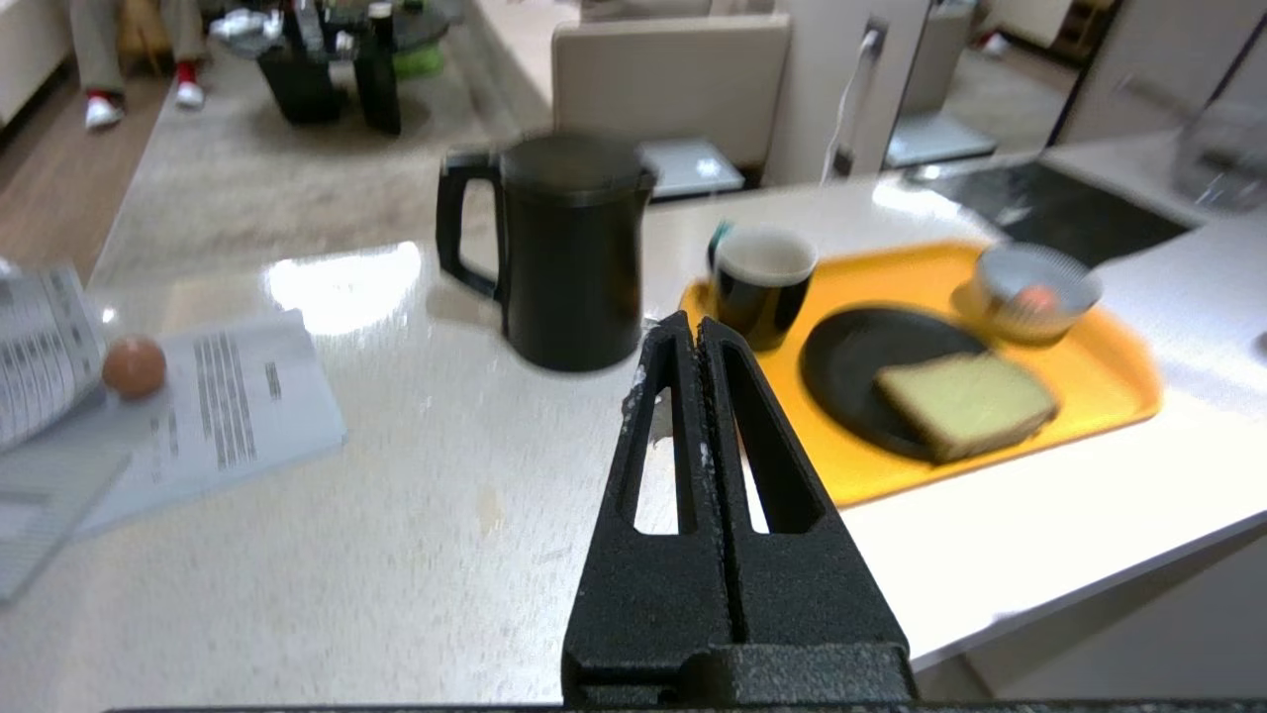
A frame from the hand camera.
need width of the kettle at (573, 252)
7.2 inches.
What's the camera's distance to the kettle at (573, 252)?
20.4 inches.
